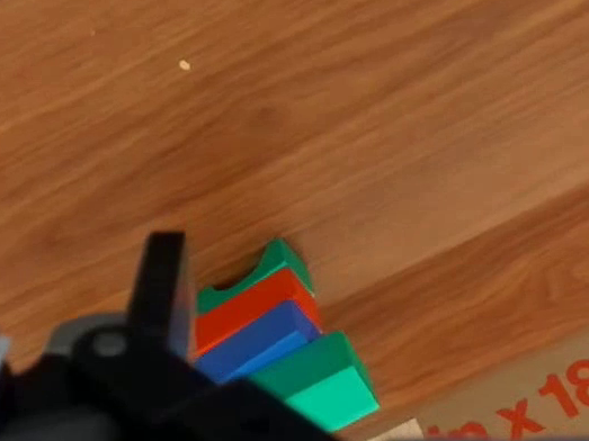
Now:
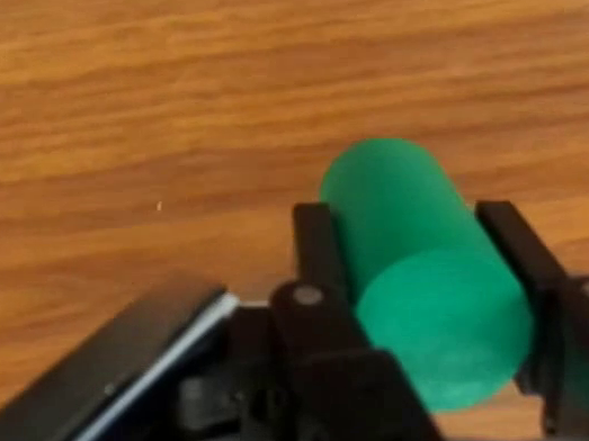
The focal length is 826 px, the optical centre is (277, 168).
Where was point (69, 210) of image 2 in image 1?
out of view
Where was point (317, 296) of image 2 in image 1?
on the gripper
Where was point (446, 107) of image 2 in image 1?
out of view
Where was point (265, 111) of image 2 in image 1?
out of view
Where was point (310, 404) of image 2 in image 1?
on the gripper
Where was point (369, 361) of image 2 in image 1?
on the gripper
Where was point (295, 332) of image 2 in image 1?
on the gripper
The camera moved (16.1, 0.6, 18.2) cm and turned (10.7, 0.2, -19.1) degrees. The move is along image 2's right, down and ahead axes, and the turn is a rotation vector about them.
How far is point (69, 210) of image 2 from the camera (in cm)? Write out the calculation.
Same point in image 1: out of view, so can't triangulate
Depth ≈ 24.5 cm
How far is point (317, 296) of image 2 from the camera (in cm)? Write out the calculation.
Same point in image 1: it moves with the camera, so can't triangulate
Depth ≈ 12.5 cm
